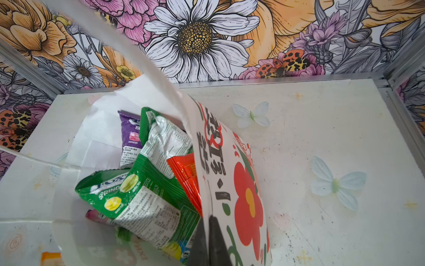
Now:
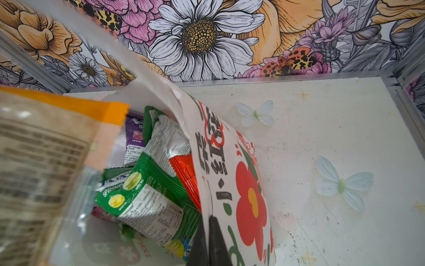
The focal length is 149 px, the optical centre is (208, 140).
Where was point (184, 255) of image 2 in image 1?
[182, 257]
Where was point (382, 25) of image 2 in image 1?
[373, 29]
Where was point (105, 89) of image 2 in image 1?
[100, 90]
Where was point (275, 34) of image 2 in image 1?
[270, 37]
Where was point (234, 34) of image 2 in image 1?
[230, 37]
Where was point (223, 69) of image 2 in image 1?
[219, 71]
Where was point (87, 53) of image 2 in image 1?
[82, 54]
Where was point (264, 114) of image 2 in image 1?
[260, 115]
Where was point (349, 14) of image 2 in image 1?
[341, 17]
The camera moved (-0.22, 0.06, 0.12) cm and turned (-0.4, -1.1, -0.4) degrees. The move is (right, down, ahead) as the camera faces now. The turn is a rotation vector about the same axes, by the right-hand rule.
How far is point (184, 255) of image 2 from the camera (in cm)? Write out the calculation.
Match in image 1: (182, 257)
Lens distortion: small, but non-square pixels can throw off triangulation
Depth by eye: about 17.6 cm
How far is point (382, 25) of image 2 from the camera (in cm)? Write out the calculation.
Match in image 1: (373, 29)
Lens distortion: small, but non-square pixels can throw off triangulation
Depth by eye: about 35.0 cm
